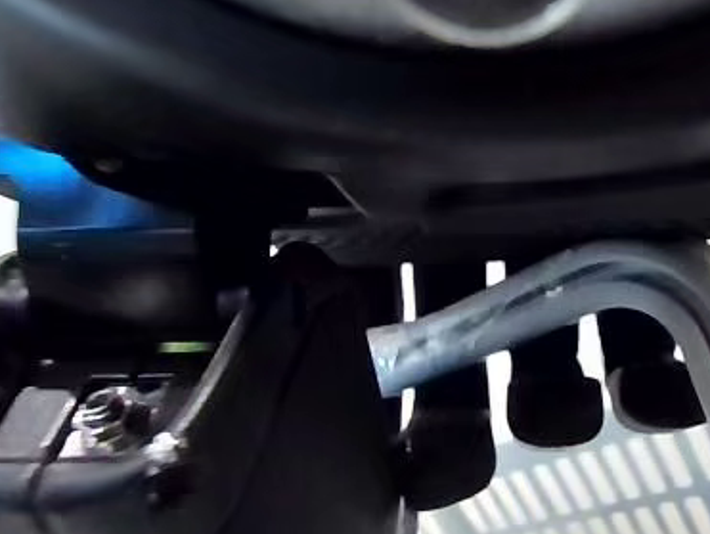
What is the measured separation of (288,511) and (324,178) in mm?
36

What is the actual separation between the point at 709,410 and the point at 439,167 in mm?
46

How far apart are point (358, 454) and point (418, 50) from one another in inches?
1.96

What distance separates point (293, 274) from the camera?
66 mm

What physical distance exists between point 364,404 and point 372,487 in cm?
1.2

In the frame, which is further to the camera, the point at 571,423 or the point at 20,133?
the point at 571,423

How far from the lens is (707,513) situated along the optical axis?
0.877ft

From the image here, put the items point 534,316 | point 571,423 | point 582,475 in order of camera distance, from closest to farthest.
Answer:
1. point 534,316
2. point 571,423
3. point 582,475

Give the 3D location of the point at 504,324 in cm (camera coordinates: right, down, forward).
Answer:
(2.1, 0.8, 7.9)

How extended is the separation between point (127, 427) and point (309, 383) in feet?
0.065

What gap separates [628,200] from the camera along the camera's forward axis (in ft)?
0.202

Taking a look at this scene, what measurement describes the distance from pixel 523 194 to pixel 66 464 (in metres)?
0.050

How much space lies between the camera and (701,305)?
6.5cm

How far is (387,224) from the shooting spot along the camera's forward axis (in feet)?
0.231

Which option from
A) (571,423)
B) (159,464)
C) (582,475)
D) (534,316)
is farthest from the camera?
(582,475)

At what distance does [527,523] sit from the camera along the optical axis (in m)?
0.301

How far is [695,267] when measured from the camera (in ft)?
0.218

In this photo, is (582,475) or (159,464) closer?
(159,464)

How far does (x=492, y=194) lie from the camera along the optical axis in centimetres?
6.2

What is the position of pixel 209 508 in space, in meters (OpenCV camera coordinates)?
(-0.013, 0.022, 0.053)

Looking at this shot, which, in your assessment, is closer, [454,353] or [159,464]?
[159,464]

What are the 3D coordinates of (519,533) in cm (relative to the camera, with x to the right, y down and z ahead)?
(9.1, 14.9, 30.4)

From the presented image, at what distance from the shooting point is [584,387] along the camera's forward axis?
11.7cm
